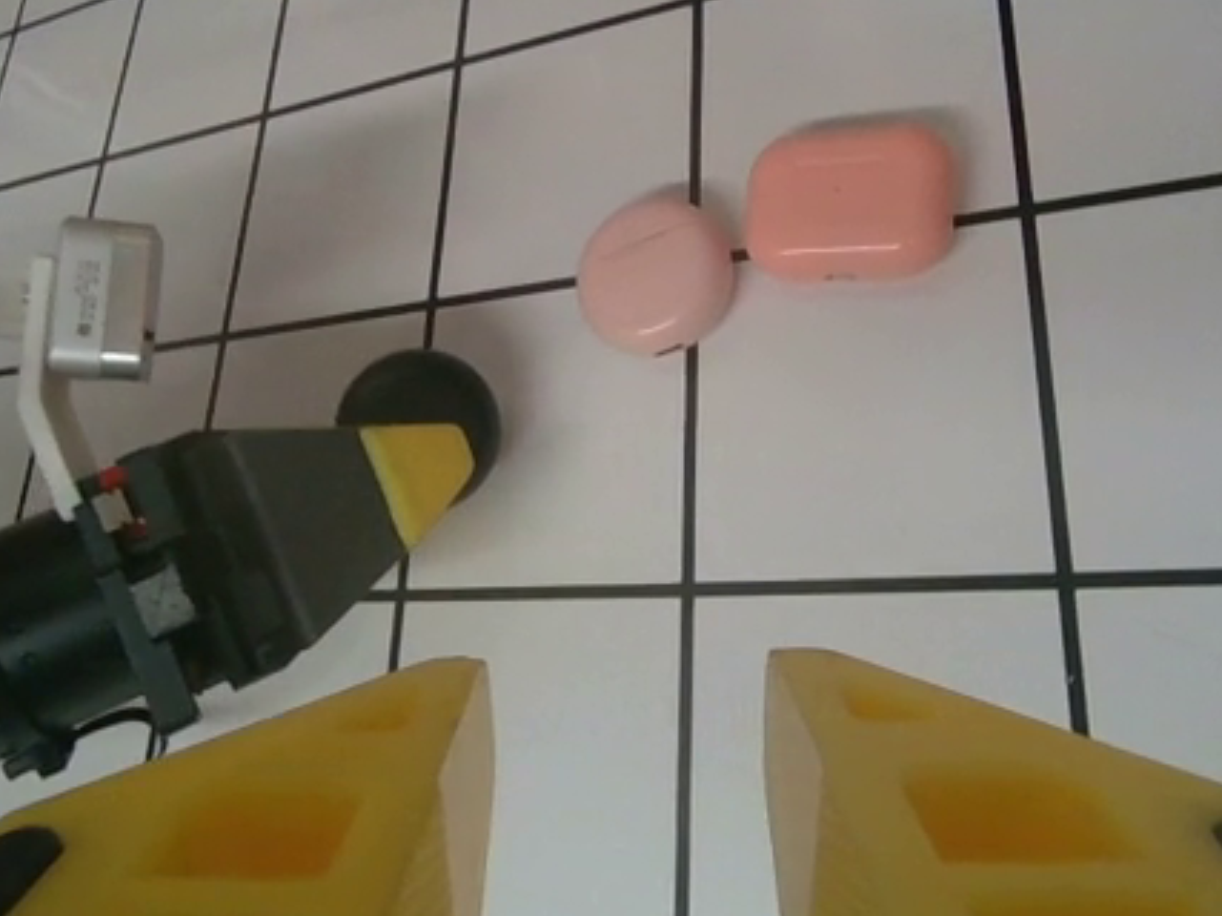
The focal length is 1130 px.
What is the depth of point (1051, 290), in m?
0.300
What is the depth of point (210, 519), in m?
0.276
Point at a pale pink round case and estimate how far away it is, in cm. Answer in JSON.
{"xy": [656, 276], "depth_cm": 33.5}
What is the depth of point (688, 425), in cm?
33.6
